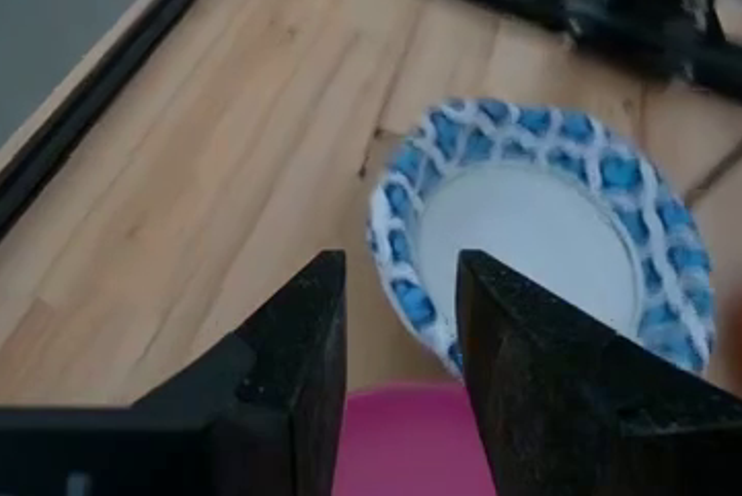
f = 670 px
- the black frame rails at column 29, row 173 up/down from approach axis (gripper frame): 85 mm down
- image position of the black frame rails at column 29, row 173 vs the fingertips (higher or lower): Higher
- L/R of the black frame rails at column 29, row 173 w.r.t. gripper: Left
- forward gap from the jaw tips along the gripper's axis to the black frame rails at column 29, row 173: 286 mm
